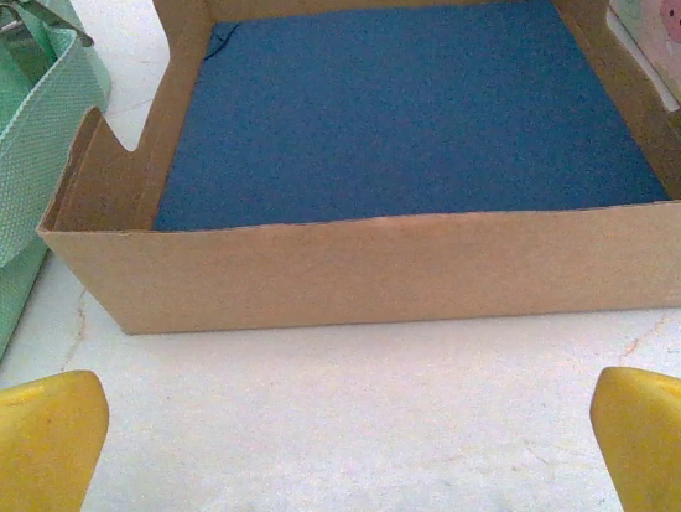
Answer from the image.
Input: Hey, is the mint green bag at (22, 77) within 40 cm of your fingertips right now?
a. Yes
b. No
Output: a. Yes
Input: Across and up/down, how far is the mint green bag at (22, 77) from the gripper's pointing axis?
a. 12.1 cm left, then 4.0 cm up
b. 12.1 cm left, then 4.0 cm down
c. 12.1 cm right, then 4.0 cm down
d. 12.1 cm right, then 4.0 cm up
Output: a. 12.1 cm left, then 4.0 cm up
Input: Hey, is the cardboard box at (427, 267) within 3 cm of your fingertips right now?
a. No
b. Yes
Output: a. No
